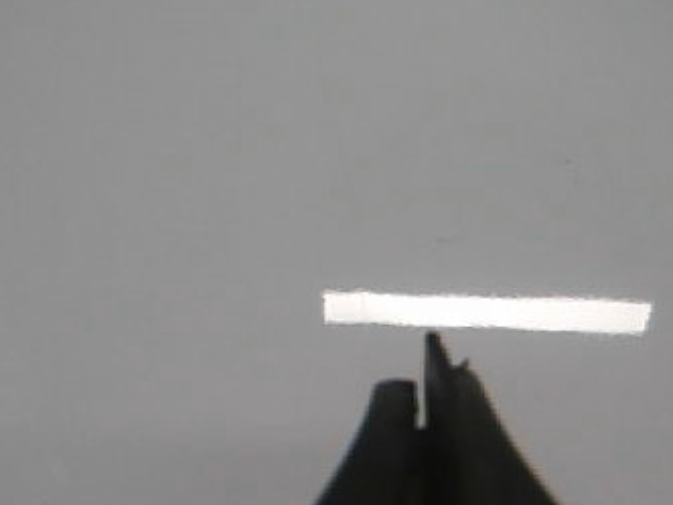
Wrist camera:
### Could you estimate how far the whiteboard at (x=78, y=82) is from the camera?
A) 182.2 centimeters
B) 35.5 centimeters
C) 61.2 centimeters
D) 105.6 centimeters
B)

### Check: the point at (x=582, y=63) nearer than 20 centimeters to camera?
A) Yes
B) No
B)

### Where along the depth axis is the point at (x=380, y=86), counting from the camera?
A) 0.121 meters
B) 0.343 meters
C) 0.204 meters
B)

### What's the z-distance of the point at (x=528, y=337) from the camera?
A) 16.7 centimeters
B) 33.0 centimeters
B)

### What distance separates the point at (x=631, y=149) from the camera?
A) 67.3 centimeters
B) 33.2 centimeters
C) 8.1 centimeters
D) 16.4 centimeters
B)

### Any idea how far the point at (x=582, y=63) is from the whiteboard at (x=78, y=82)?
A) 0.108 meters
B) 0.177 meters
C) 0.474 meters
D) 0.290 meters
B)

